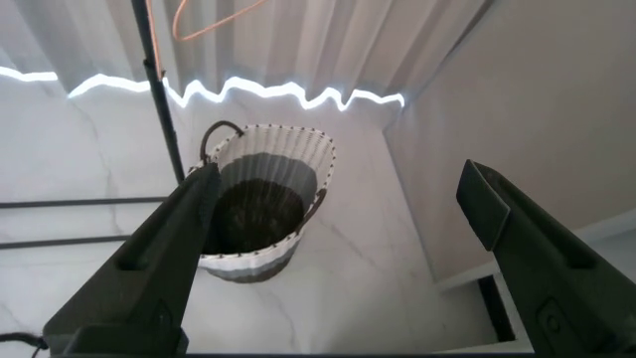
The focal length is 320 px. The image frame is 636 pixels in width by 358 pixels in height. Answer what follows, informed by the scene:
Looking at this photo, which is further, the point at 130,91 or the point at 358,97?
the point at 358,97

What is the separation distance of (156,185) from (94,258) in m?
0.319

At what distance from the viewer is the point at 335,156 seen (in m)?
0.932

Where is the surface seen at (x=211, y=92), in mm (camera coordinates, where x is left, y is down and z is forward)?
(487, -404, 1482)

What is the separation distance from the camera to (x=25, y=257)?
3.288 feet

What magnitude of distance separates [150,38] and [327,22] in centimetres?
88.7

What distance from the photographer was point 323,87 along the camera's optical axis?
62.84 inches

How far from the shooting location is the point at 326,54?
1.420m

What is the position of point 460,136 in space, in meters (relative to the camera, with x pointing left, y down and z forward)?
(-0.553, -0.165, 1.217)

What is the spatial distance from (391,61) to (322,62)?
0.339 meters

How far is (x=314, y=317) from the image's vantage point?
1.135 meters

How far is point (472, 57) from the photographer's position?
3.918 ft

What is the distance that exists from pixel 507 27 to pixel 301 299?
118.0 centimetres

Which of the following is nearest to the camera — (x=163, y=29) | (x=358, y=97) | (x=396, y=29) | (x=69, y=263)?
(x=69, y=263)

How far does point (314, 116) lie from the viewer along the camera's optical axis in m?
1.573

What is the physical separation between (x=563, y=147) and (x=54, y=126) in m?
1.750

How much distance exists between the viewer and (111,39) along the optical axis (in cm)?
125.1

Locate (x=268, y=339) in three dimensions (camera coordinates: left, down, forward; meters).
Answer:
(0.158, 0.536, 1.067)

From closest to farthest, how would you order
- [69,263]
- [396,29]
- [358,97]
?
[69,263]
[396,29]
[358,97]

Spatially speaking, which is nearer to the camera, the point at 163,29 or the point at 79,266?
the point at 79,266

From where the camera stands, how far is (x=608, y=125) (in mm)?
794

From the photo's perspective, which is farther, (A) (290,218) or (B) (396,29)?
(B) (396,29)

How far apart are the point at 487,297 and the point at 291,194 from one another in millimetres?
907
